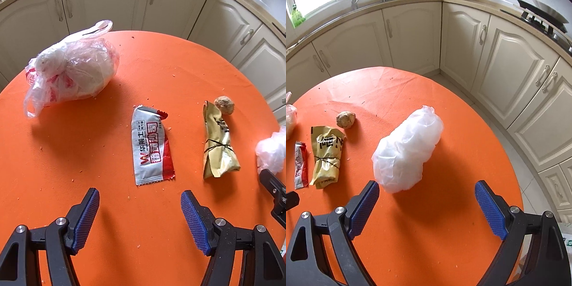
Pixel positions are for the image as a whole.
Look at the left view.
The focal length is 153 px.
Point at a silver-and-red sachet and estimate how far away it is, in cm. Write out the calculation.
Position in the image: (150, 146)
Edges: (143, 105), (155, 182)
Span in the image = sqrt((155 - 143)^2 + (182 - 105)^2) = 78 px
True span: about 8.1 cm
Distance = focal length * true span / span in the image = 153 * 8.1 / 78 = 15.9 cm
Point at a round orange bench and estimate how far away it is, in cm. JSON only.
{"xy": [47, 153], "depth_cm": 14.6}
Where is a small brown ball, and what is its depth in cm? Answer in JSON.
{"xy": [224, 105], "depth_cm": 16.4}
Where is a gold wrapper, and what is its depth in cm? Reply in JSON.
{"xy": [218, 146], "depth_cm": 14.6}
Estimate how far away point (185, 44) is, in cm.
21.7
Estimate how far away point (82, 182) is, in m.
0.145
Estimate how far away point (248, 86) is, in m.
0.218
